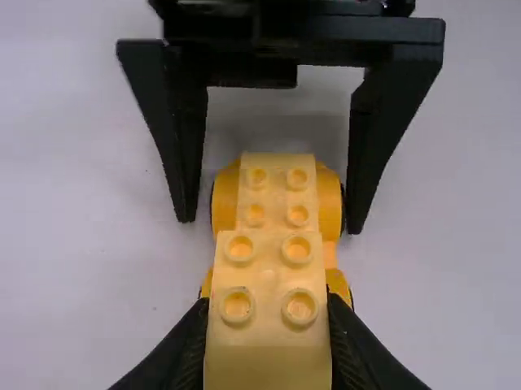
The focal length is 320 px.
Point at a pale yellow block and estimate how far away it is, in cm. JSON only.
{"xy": [269, 328], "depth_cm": 8.1}
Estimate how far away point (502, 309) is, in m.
0.146
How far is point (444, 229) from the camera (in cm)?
16.5
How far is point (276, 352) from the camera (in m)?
0.079
